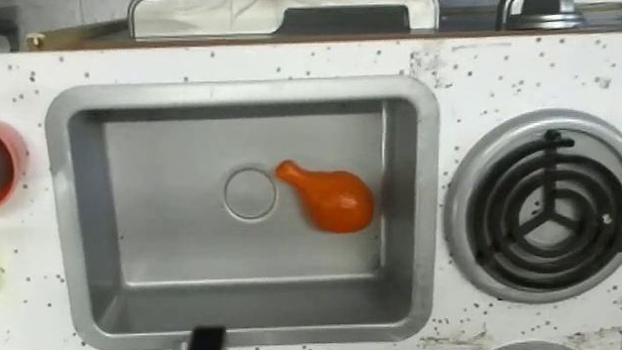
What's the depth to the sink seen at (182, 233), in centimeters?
Roughly 56.7 cm.
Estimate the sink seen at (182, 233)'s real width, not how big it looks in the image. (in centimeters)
Somewhere near 17.4 cm.
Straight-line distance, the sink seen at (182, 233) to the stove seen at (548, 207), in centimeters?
The distance is about 27.2 cm.
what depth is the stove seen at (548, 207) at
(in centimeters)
The stove seen at (548, 207) sits about 45.6 cm away.
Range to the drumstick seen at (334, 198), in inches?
The depth is 20.2 in.
